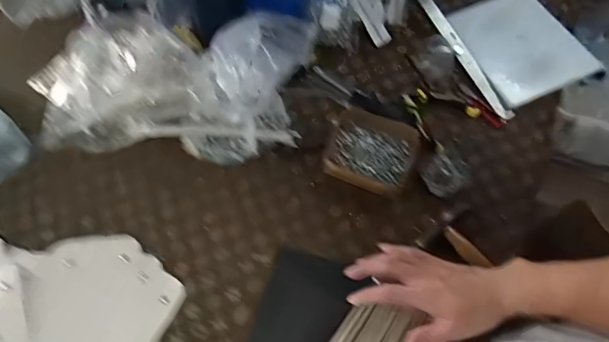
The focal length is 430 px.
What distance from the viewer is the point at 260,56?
0.739 m

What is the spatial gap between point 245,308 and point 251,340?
0.178 ft

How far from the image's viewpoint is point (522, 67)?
0.807m

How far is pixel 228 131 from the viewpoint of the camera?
0.744m

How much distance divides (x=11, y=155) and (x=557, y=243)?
1200 millimetres

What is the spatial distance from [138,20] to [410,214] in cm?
60.6

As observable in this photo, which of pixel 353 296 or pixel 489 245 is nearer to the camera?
pixel 353 296

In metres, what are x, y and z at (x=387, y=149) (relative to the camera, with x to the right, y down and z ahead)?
(0.143, -0.038, 0.743)

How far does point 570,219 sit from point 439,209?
0.604m

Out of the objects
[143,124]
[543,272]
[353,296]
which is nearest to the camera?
[543,272]

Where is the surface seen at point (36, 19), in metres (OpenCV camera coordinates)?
(-0.537, -0.303, 0.860)

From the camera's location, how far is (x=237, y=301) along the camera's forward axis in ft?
2.115

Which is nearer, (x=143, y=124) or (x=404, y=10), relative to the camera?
(x=143, y=124)

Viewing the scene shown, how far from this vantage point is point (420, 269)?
500mm

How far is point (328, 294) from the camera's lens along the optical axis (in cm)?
61.3

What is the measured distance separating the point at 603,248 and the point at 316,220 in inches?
31.32

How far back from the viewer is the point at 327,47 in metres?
0.826

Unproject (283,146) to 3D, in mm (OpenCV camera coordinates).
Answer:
(-36, -42, 754)

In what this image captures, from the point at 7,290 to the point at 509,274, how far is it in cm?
66.4

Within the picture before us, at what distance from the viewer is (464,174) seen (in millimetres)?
714

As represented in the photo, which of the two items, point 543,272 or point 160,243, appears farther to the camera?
point 160,243

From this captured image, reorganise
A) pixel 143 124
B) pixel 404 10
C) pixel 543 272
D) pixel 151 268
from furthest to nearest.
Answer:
pixel 404 10
pixel 143 124
pixel 151 268
pixel 543 272

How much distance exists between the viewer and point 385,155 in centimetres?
73.7
